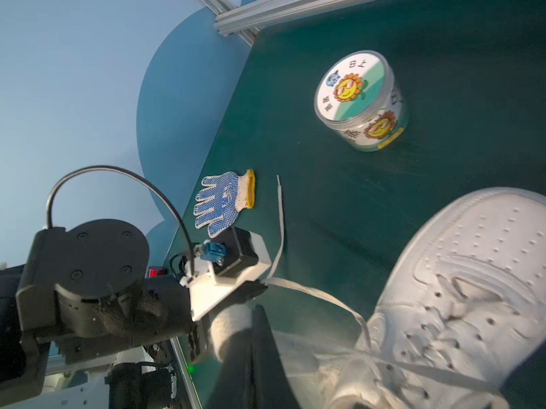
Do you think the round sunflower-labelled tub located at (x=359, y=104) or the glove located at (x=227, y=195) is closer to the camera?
The round sunflower-labelled tub
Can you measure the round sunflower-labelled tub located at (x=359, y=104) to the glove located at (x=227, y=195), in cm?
32.3 cm
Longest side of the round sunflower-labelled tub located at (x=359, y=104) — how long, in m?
0.112 m
